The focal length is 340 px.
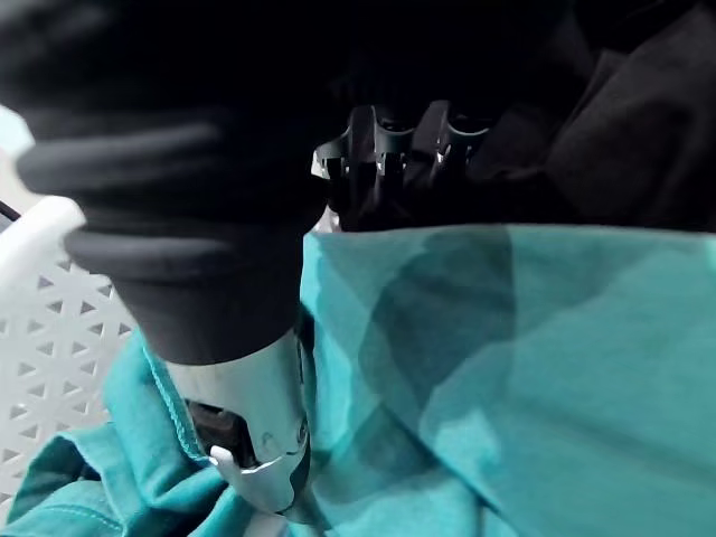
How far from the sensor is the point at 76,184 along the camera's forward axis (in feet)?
0.155

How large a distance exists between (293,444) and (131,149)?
0.069 metres

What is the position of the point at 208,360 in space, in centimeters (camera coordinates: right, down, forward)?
(-2.6, 1.5, 6.3)

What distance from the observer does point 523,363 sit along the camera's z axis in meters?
0.101

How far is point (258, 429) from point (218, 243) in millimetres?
44

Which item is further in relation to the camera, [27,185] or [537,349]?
[537,349]

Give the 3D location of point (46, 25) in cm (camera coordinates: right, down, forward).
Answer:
(-3.3, -2.7, 3.5)

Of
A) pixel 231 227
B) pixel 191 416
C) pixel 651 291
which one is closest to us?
pixel 231 227

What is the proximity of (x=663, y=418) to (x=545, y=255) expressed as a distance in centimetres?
5.2

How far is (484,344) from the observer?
10.5 cm

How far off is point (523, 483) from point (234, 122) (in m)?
0.106

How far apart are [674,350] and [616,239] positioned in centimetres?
3.4

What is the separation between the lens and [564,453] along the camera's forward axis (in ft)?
0.295

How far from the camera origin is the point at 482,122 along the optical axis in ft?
0.337

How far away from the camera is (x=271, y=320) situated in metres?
0.063

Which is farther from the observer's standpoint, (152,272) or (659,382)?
(659,382)

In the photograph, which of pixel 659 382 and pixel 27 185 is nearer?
pixel 27 185

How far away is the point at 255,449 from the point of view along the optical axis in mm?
76

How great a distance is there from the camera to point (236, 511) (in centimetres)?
10.1

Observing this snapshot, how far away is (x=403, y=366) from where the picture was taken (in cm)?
10.5

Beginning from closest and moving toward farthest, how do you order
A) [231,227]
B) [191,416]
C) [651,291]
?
[231,227] < [191,416] < [651,291]

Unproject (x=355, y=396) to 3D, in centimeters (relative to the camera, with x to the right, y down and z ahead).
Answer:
(0.2, 3.6, 10.4)

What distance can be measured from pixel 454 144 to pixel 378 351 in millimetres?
80
